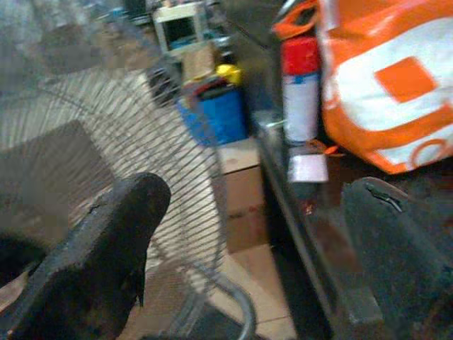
If the camera had to face the white card @ (x=307, y=168) squarely, which way would it rotate, left or right? right
Is the white card @ (x=307, y=168) farther from the left or right edge of the photo? left
